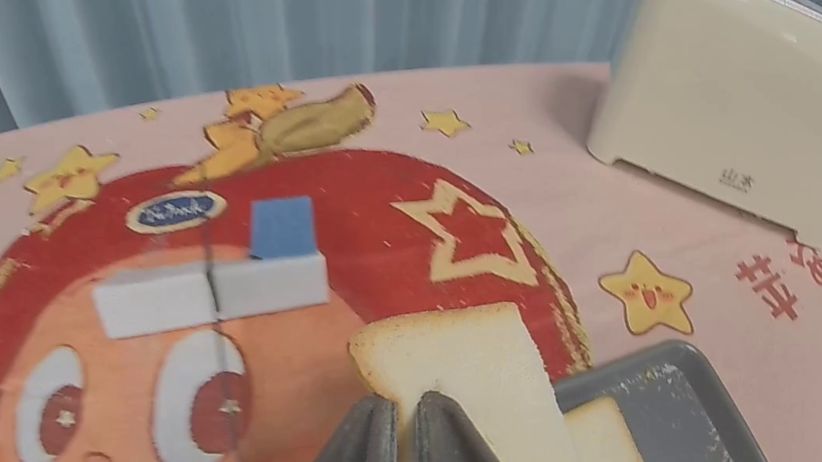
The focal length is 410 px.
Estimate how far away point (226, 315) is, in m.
0.191
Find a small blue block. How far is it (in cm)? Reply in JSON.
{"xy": [285, 220], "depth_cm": 24.9}
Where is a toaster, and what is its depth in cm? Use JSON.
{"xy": [751, 99], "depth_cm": 21.5}
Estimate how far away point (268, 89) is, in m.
0.375
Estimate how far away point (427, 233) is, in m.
0.246
